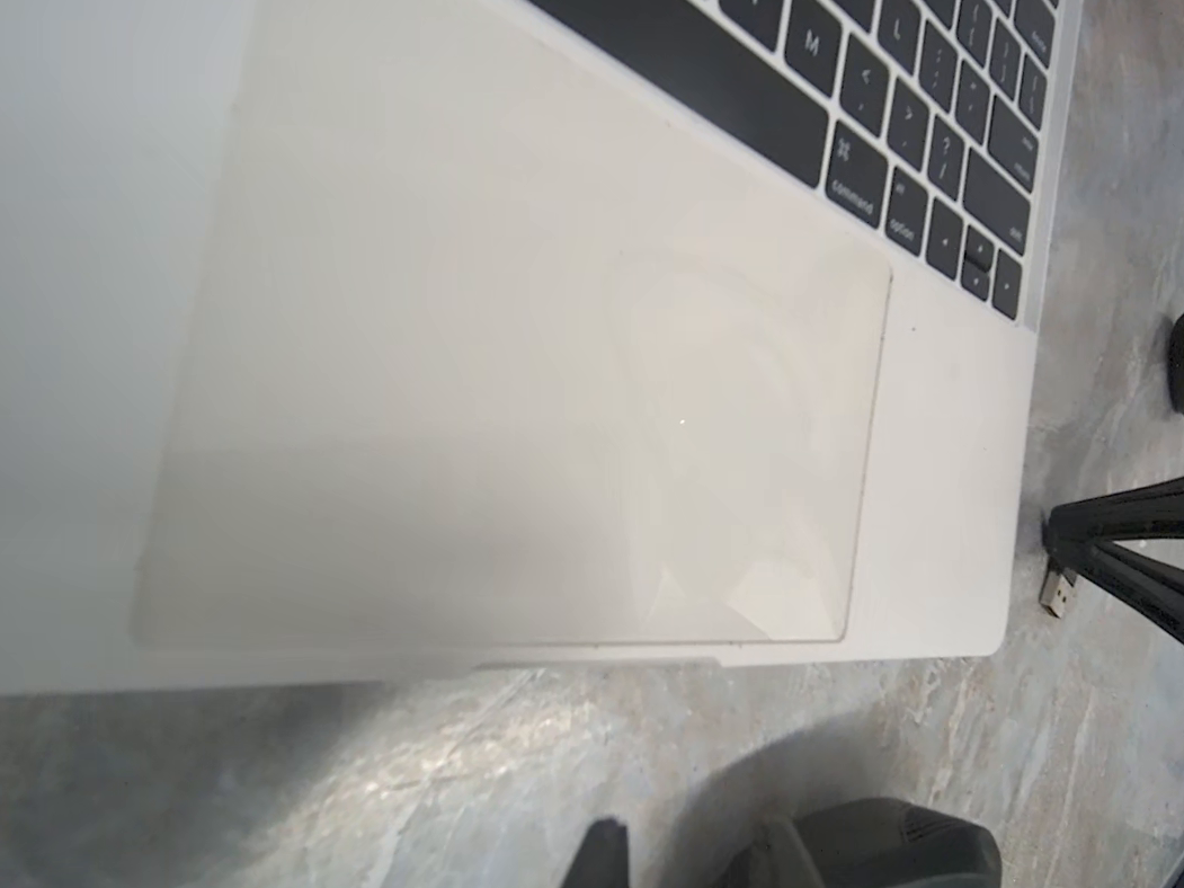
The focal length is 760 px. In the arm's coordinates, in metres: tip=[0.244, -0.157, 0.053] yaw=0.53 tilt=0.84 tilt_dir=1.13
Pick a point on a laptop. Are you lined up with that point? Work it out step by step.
Laptop: pixel (353, 179)
Going straight down, the gripper lands at: (528, 737)
Gap right in the image ~ -0.028 m
Gap up in the image ~ 0.079 m
Image right, in the arm's axes = (cos(yaw), sin(yaw)) = (cos(0.53), sin(0.53)) = (0.863, 0.506)
Image up, in the arm's axes = (-sin(yaw), cos(yaw)) = (-0.506, 0.863)
Move = gap right * image right + gap up * image up = -0.028 * (0.863, 0.506) + 0.079 * (-0.506, 0.863) = (-0.064, 0.054) m
New position = tip + move = (0.244, -0.157) + (-0.064, 0.054) = (0.180, -0.103) m
Length of the move = sqrt((-0.064)**2 + 0.054**2) = 0.084 m
Lined up (within 0.02 m)? 0.084 >= 0.02, so no
